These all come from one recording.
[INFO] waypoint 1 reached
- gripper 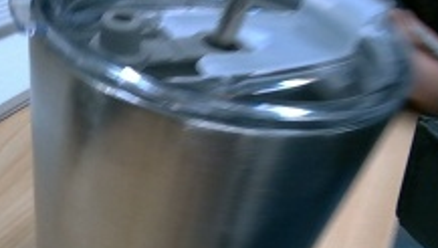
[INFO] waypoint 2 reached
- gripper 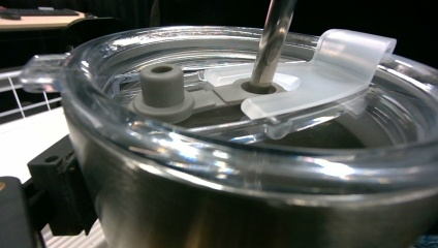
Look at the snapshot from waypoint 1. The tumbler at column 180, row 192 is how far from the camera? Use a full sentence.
The tumbler at column 180, row 192 has a depth from the camera of 8 centimeters.
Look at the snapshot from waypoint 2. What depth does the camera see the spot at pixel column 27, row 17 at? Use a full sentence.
The camera sees the spot at pixel column 27, row 17 at a depth of 132 centimeters.
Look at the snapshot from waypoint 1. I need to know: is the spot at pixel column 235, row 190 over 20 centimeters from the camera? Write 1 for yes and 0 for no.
0
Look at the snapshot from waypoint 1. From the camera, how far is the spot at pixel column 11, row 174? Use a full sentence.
The z-distance from the camera to the spot at pixel column 11, row 174 is 25 centimeters.
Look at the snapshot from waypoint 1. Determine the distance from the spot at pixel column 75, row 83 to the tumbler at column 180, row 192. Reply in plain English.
Straight-line distance, the spot at pixel column 75, row 83 to the tumbler at column 180, row 192: 3 centimeters.
